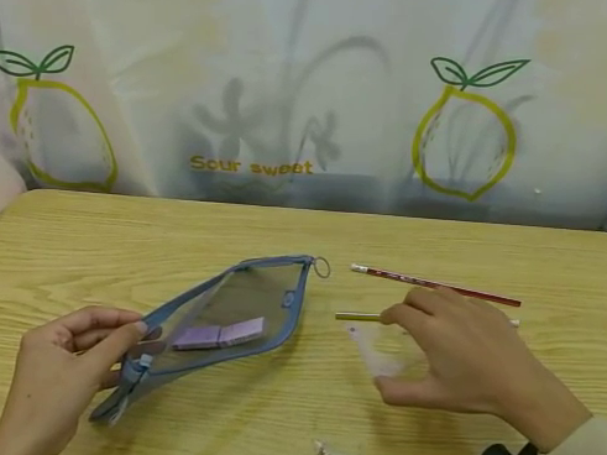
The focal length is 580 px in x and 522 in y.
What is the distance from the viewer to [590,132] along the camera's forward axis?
2.268 feet

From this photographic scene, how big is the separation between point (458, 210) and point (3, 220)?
58.3cm

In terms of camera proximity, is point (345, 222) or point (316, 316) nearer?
point (316, 316)

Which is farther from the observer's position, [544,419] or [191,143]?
[191,143]

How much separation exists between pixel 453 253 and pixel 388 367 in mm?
224

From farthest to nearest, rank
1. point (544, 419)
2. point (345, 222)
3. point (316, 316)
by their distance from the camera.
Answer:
point (345, 222) → point (316, 316) → point (544, 419)

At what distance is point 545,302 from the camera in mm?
607

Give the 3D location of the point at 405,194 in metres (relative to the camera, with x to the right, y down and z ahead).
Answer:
(0.144, -0.052, 0.806)

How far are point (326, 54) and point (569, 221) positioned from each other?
0.44m

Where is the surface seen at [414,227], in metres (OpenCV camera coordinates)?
(0.135, 0.000, 0.700)

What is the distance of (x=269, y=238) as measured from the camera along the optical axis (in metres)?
0.69

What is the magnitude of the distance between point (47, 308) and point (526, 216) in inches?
24.00

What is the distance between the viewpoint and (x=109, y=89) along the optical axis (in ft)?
2.17

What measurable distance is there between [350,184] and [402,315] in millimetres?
368

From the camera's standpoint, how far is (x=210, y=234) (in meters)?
0.70

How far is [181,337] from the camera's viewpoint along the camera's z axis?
1.918ft

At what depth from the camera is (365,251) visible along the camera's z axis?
66.9 centimetres

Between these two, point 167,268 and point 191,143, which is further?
point 191,143

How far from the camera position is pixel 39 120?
768 millimetres

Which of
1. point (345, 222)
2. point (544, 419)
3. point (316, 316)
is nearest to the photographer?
point (544, 419)

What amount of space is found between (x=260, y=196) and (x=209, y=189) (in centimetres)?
7.4

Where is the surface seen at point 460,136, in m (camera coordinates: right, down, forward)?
(0.204, -0.129, 0.728)

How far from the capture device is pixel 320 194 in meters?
0.83
